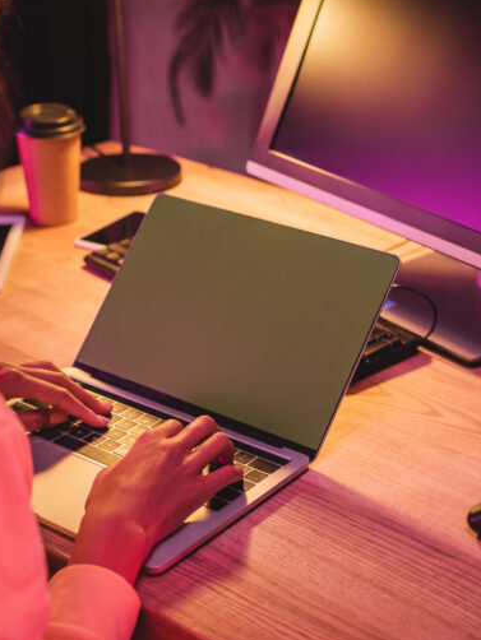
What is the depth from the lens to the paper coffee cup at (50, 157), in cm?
135.8
